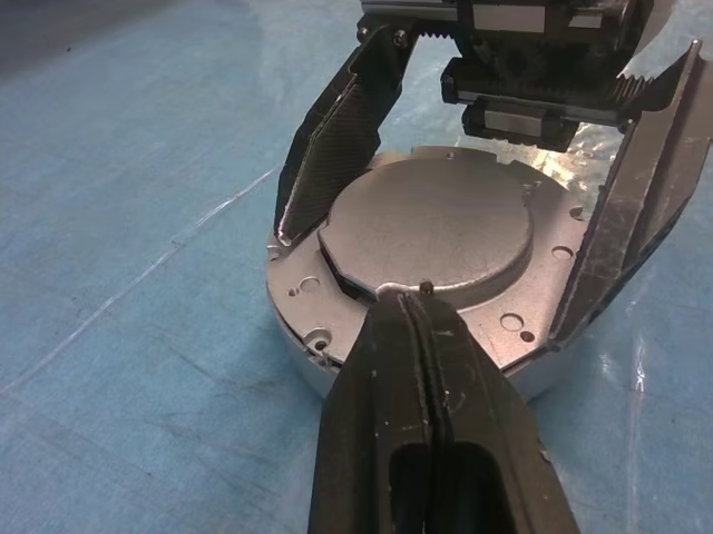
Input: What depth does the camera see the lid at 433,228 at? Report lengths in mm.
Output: ~115 mm
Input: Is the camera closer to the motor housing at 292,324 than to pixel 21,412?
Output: yep
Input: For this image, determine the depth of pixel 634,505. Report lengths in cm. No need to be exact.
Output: ~11 cm
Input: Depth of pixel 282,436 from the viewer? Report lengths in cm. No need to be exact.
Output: ~12 cm
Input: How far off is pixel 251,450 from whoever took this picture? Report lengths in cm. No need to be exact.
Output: ~12 cm
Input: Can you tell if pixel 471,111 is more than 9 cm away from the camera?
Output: yep
